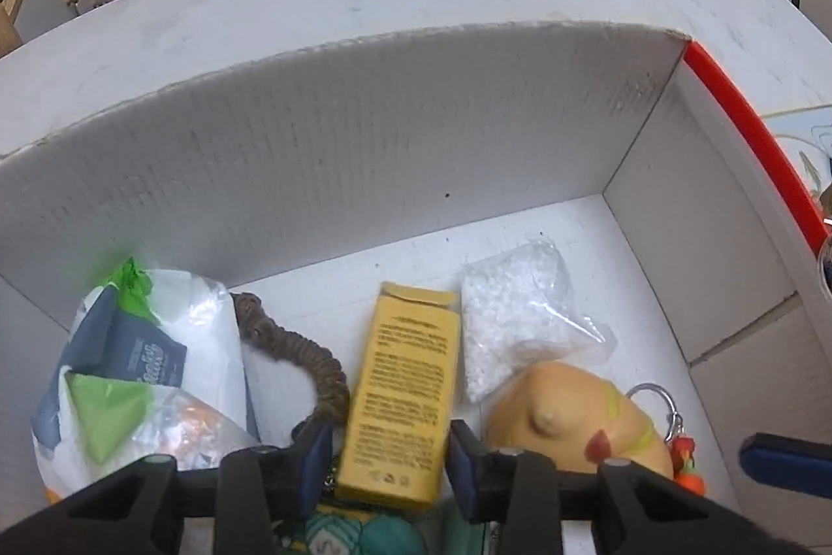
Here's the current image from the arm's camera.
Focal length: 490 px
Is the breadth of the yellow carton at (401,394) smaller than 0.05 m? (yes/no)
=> Yes
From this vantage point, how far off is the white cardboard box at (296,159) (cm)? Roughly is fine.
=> Looks like 15 cm.
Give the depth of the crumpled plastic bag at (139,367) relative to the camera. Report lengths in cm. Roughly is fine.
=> Approximately 14 cm.
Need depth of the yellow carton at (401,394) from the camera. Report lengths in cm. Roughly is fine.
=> It's 15 cm away.
